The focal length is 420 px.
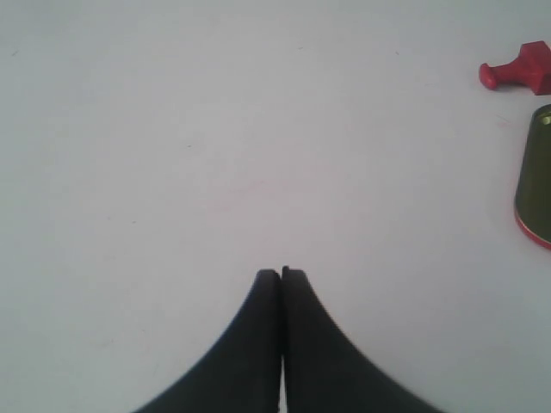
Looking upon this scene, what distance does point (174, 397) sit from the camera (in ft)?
0.205

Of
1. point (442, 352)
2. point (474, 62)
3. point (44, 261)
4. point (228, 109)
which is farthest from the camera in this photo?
point (474, 62)

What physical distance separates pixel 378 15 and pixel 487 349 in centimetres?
35.3

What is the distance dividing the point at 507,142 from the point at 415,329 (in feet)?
0.549

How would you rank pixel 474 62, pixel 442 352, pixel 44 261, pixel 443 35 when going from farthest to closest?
pixel 443 35, pixel 474 62, pixel 44 261, pixel 442 352

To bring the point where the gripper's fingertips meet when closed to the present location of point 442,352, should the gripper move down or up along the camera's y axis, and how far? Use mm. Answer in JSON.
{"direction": "down", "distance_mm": 49}

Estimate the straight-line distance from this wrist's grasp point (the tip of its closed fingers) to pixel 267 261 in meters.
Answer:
0.130

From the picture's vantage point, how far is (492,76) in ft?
1.133

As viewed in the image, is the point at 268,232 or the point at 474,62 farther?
the point at 474,62

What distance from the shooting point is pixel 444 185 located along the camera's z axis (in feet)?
0.926

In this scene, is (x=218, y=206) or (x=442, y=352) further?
(x=218, y=206)

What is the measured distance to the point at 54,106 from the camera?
36.2 centimetres

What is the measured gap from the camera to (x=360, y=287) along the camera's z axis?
23.5cm

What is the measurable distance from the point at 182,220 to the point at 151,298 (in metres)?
0.055

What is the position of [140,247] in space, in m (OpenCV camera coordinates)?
(-0.081, 0.037, 0.260)

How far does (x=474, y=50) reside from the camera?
0.392 m

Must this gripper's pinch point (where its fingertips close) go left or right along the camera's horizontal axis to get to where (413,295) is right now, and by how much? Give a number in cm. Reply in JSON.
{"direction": "right", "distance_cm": 7.4}

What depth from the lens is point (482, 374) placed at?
20.3 cm

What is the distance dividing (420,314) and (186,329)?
0.403 ft

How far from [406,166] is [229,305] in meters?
0.155

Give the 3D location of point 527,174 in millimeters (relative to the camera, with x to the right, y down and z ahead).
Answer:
(166, -9, 280)

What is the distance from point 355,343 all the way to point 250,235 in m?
0.088

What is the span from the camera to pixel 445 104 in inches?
13.39

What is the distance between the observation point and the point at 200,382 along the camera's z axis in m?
0.067

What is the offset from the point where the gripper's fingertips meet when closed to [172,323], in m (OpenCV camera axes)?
(-0.055, 0.041, 0.106)

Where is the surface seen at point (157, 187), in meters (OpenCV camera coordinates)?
(-0.081, 0.000, 0.293)
